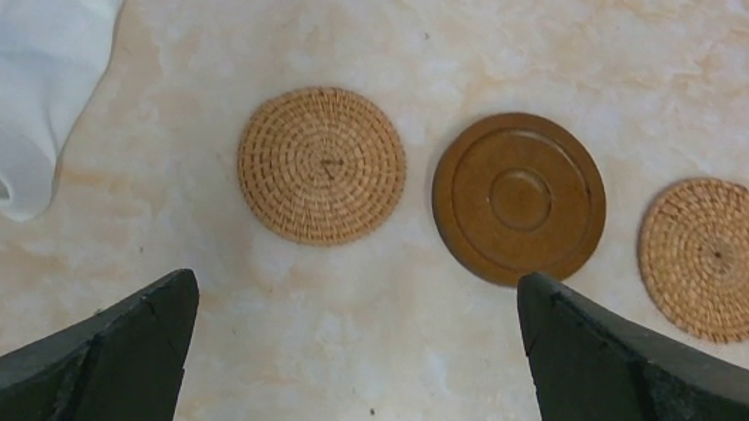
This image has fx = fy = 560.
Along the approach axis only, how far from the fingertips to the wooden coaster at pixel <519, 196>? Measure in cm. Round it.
Roughly 15 cm ahead of the tips.
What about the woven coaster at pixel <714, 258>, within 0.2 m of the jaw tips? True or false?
false
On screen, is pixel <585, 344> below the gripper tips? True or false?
True.
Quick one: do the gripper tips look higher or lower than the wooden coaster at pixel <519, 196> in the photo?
In the photo, the gripper tips appear lower than the wooden coaster at pixel <519, 196>.
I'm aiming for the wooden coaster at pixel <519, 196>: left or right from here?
My answer: right.
